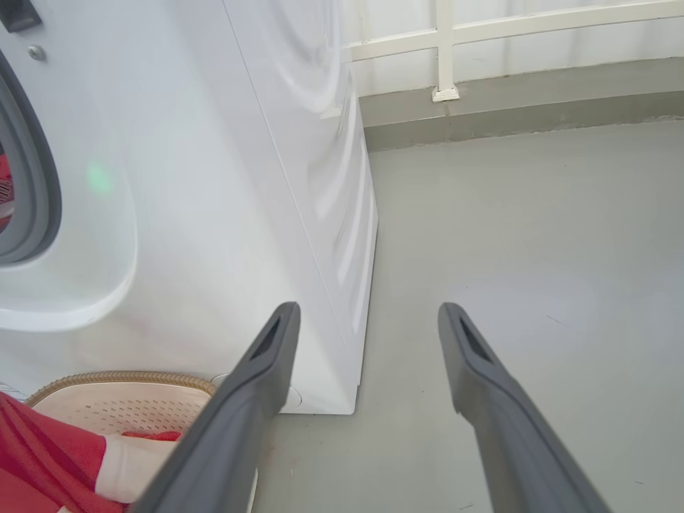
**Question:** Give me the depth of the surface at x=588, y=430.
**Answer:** 36.8 cm.

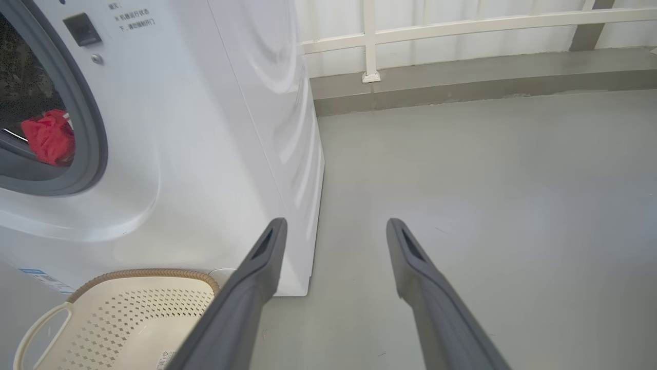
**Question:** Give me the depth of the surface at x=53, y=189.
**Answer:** 32.0 cm.

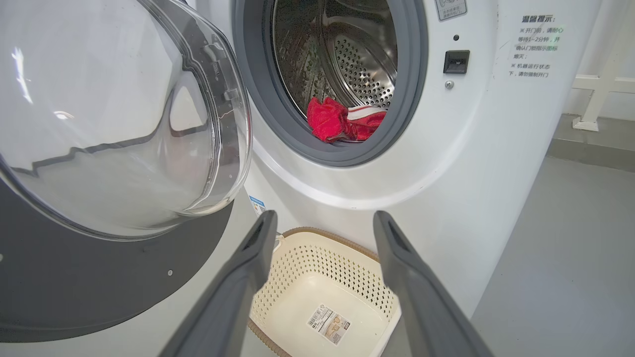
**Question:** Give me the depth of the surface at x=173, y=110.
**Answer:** 24.5 cm.

